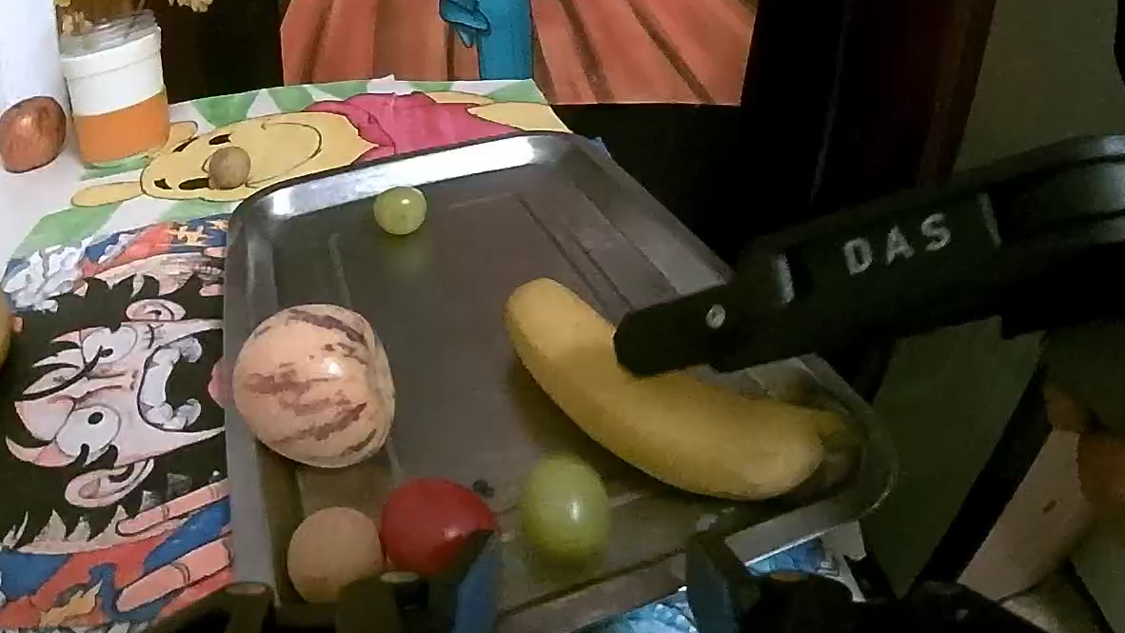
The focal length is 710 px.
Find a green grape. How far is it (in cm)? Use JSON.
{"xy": [562, 490], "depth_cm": 18.8}
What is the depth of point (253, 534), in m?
0.18
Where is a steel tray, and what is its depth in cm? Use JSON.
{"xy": [520, 207], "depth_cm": 36.2}
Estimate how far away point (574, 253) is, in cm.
32.6
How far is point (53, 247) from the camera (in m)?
0.33
